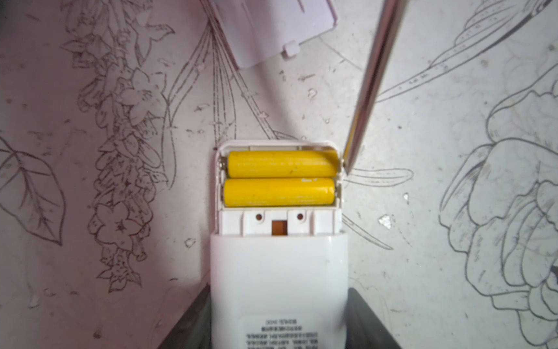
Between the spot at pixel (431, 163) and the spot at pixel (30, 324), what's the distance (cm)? 19.1 cm.
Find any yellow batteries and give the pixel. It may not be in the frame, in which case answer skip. (281, 177)
